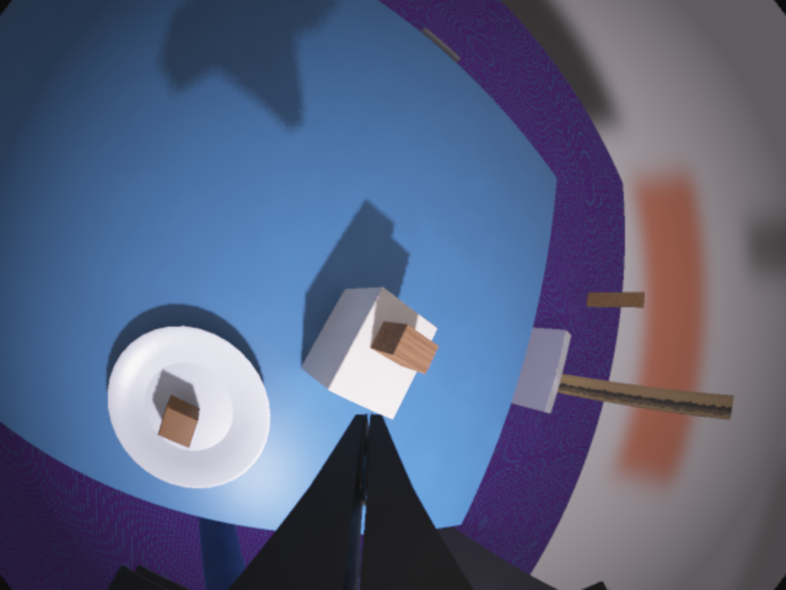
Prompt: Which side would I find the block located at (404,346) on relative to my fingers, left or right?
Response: right

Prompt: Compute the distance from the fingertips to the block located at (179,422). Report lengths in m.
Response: 0.199 metres

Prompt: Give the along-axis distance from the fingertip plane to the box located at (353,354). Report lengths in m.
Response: 0.121 metres

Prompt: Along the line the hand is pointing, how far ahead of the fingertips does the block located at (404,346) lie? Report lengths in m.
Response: 0.108 metres

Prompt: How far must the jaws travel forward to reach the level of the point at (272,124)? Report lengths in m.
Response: 0.217 metres

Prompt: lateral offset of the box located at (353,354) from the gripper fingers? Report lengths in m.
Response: 0.022 metres to the left

